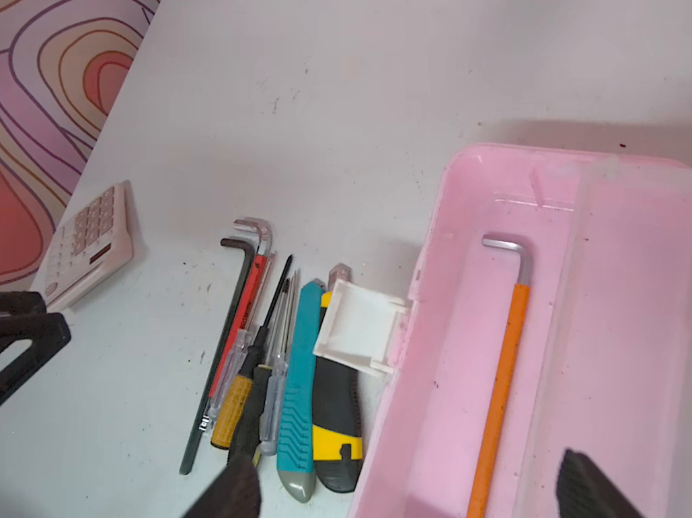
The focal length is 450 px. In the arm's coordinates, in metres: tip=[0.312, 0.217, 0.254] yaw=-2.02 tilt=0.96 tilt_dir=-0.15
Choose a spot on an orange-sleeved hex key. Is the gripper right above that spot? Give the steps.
Orange-sleeved hex key: at (500, 394)
Spot straight below the gripper: (540, 452)
Offset right in the image ≈ -0.021 m
Offset up in the image ≈ 0.034 m
Image right, in the arm's axes = (cos(yaw), sin(yaw)) = (cos(-2.02), sin(-2.02)) = (-0.434, -0.901)
Image up, in the arm's axes = (-sin(yaw), cos(yaw)) = (0.901, -0.434)
Move = offset right × image right + offset up × image up = -0.021 × (-0.434, -0.901) + 0.034 × (0.901, -0.434) = (0.040, 0.004) m
Goal = tip + move = (0.312, 0.217) + (0.040, 0.004) = (0.352, 0.221) m
Length of the move = √(0.040² + 0.004²) = 0.040 m
Lined up (within 0.02 m)? 0.040 ≥ 0.02, so no
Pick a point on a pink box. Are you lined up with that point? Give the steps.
Pink box: at (430, 253)
Spot straight below the gripper: (540, 452)
Offset right in the image ≈ -0.048 m
Offset up in the image ≈ 0.114 m
Image right, in the arm's axes = (cos(yaw), sin(yaw)) = (cos(-2.02), sin(-2.02)) = (-0.434, -0.901)
Image up, in the arm's axes = (-sin(yaw), cos(yaw)) = (0.901, -0.434)
Move = offset right × image right + offset up × image up = -0.048 × (-0.434, -0.901) + 0.114 × (0.901, -0.434) = (0.124, -0.006) m
Goal = tip + move = (0.312, 0.217) + (0.124, -0.006) = (0.436, 0.211) m
Length of the move = √(0.124² + (-0.006)²) = 0.124 m
Lined up (within 0.02 m)? 0.124 ≥ 0.02, so no
